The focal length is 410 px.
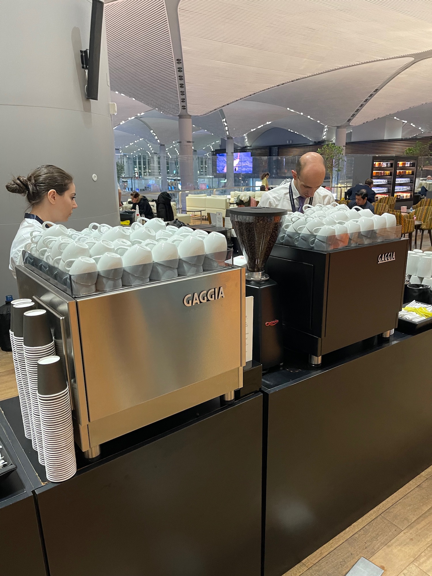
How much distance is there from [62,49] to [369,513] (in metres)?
4.58

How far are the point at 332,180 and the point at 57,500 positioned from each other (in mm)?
18612

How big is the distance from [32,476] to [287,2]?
10055mm

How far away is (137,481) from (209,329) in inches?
17.0

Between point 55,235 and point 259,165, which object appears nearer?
point 55,235

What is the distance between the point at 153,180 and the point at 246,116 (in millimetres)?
8821

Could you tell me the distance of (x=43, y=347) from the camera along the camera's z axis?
88cm

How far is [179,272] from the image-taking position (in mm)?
1014

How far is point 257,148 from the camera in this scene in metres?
28.3

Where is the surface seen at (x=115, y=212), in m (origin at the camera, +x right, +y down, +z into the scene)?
(-1.29, -0.96, 5.27)

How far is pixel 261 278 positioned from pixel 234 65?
41.4 feet

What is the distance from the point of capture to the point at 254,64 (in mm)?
12070

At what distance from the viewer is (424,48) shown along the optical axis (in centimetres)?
1130

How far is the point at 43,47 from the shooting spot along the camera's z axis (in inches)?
153

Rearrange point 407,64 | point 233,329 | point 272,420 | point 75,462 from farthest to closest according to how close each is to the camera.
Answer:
point 407,64, point 272,420, point 233,329, point 75,462

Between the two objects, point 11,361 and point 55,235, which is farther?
point 11,361

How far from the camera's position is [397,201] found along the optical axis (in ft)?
48.6

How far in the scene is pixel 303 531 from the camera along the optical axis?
1.61m

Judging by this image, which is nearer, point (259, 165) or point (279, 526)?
point (279, 526)

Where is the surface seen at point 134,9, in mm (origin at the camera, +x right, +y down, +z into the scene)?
(-1831, -6293, 9297)

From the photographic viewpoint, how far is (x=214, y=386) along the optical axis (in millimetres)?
1137

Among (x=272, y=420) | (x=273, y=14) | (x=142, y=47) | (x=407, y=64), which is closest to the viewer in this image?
(x=272, y=420)

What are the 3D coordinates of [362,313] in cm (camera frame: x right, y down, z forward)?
(54, 9, 151)
